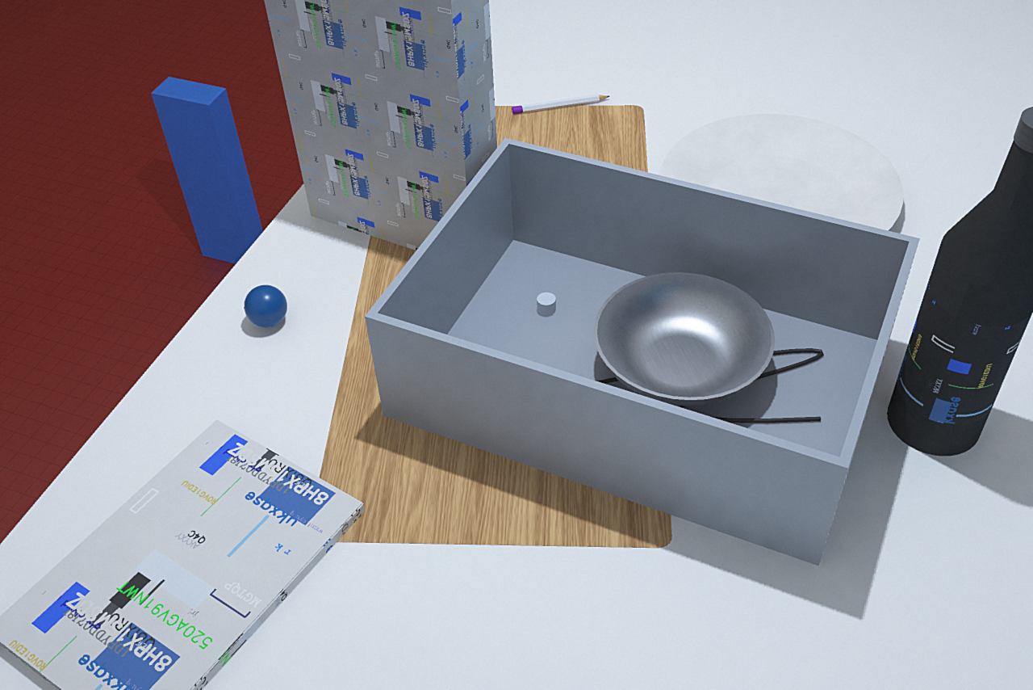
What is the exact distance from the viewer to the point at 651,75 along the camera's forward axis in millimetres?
1304

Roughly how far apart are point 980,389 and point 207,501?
2.009ft

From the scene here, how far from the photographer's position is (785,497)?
30.92 inches

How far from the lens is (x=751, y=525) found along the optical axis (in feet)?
2.705

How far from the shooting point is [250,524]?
85.4cm

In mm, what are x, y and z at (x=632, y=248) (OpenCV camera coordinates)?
(110, -92, 1034)

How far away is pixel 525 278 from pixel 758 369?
0.830 ft

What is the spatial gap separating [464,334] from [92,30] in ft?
8.845

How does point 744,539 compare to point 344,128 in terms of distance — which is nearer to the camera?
point 744,539

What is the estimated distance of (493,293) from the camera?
1041mm

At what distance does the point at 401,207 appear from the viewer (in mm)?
1059

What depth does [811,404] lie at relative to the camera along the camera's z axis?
3.054ft

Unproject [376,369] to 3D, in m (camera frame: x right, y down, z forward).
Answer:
(-0.116, 0.020, 0.899)

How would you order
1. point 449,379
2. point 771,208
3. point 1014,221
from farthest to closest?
point 771,208, point 449,379, point 1014,221

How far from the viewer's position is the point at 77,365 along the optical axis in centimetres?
226.0

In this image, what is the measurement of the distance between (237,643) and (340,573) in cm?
9.1

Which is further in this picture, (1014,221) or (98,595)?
(98,595)
